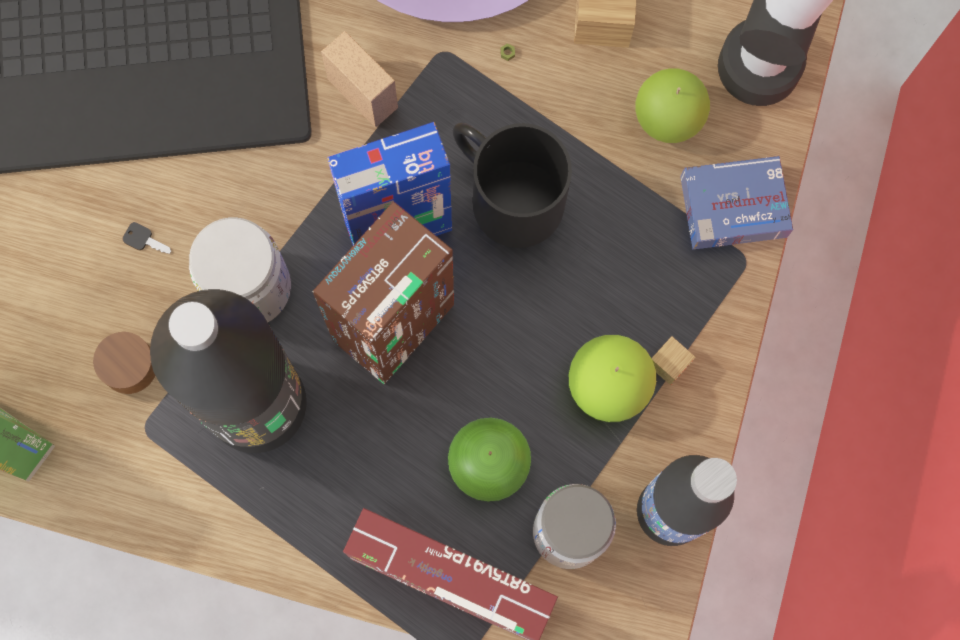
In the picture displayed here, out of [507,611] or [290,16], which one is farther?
[290,16]

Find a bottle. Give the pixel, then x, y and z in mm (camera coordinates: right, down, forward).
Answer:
(687,499), at (153, 133, 1093)

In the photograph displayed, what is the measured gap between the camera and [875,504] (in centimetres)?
161.5

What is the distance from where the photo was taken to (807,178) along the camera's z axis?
2111mm

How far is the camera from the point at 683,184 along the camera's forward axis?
1327 millimetres

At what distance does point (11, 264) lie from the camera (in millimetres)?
1315

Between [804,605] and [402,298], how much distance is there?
3.021 ft

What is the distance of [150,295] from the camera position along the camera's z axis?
4.299ft

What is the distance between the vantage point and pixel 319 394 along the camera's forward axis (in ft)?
4.234

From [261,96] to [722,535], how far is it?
3.197 ft

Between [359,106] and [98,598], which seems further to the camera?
[98,598]

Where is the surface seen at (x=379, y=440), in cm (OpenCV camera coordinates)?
(-8.7, 10.5, 128.2)

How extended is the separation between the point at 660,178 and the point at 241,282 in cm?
39.4

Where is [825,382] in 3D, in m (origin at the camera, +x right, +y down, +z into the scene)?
(0.478, 0.086, 2.044)

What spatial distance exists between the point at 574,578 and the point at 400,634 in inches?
29.72

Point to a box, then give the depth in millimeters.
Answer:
[387,292], 1124 millimeters

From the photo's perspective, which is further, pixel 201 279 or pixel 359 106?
pixel 359 106

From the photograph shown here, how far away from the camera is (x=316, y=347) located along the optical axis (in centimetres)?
130.0

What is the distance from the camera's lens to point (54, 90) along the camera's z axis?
134.0 cm
